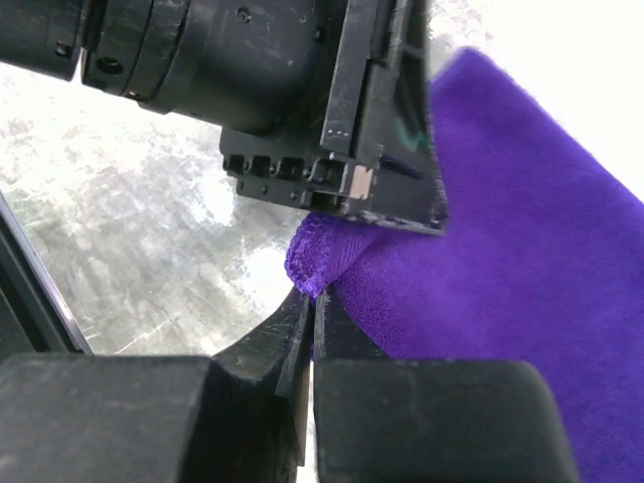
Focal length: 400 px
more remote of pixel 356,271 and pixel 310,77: pixel 356,271
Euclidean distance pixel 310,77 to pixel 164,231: 16.0 centimeters
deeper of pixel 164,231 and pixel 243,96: pixel 164,231
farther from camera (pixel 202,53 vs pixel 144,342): pixel 144,342
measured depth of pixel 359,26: 10.9 centimeters
